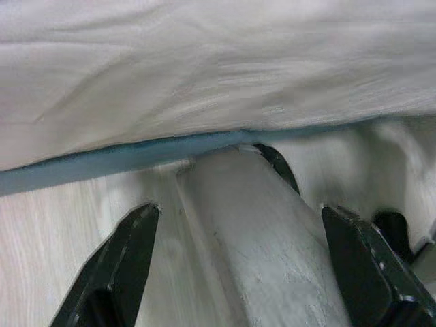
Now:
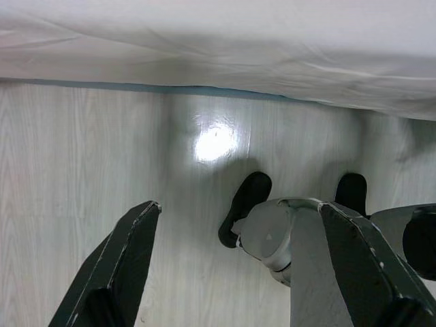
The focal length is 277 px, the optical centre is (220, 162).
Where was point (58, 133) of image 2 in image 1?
out of view
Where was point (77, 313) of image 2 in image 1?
on the gripper
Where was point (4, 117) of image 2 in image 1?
out of view
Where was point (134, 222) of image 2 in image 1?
on the gripper
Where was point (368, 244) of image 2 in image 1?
on the gripper
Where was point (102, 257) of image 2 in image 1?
on the gripper
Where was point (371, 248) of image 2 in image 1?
on the gripper
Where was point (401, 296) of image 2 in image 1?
on the gripper
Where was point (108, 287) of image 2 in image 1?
on the gripper
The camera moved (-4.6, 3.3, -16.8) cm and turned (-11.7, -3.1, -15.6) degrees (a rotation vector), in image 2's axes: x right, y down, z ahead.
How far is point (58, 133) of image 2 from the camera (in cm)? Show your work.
In image 1: out of view, so can't triangulate
Estimated depth ≈ 61.1 cm
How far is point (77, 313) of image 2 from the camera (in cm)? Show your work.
In image 1: it moves with the camera, so can't triangulate
Estimated depth ≈ 6.5 cm
